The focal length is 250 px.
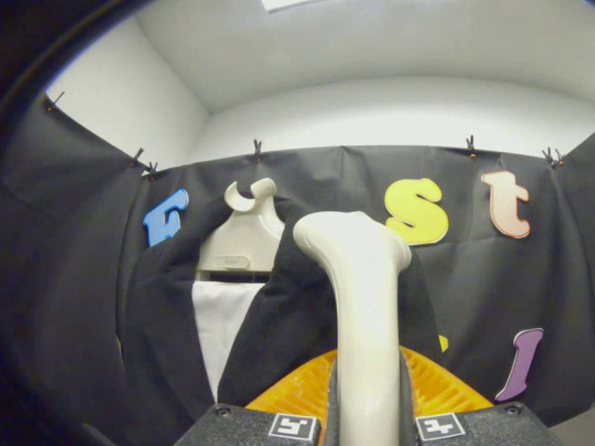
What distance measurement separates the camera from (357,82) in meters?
1.465

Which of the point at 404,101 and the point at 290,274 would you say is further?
the point at 404,101

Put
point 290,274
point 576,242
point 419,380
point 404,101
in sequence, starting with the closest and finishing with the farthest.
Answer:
point 419,380 < point 290,274 < point 576,242 < point 404,101

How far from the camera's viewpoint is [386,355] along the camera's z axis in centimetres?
10.0

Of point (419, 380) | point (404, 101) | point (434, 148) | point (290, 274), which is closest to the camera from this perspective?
point (419, 380)

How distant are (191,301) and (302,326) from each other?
5.48 inches

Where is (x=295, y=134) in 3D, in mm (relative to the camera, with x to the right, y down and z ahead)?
(-42, -585, 1391)

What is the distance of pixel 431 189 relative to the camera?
747mm

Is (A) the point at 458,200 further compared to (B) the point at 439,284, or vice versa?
(A) the point at 458,200

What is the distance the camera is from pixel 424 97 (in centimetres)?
112.4

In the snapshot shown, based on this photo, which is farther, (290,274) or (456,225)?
(456,225)

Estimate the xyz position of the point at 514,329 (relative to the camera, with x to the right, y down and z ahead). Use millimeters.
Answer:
(610, 358, 469)

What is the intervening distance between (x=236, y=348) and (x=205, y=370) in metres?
0.072

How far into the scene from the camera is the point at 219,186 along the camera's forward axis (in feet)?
3.201

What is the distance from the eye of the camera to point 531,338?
436mm

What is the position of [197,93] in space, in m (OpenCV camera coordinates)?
(-0.977, -1.271, 1.768)

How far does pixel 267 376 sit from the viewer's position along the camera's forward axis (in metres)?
0.184

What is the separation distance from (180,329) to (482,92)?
5.431 feet

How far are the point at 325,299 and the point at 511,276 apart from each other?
2.208 feet

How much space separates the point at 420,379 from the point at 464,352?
25.55 inches

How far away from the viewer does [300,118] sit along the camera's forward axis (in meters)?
1.469

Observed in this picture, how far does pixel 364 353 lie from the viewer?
0.103m

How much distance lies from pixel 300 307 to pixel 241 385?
10.6 centimetres
